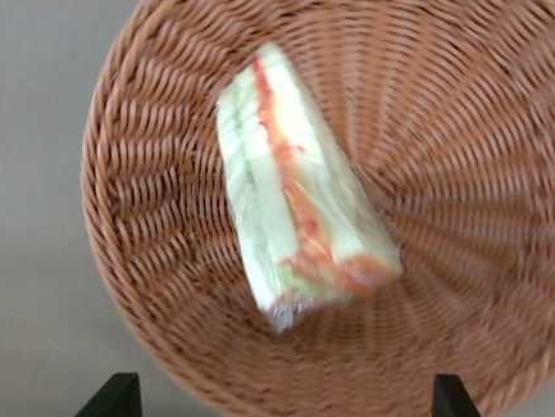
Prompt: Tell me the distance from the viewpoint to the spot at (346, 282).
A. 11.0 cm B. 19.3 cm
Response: B

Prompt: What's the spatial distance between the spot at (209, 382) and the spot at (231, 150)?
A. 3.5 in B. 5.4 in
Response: B

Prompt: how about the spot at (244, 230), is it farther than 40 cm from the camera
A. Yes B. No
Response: B

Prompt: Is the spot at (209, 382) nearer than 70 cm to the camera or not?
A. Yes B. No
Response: A

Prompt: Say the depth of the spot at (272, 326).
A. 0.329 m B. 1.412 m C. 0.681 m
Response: A

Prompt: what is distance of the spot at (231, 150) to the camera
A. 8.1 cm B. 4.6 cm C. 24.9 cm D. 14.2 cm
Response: C

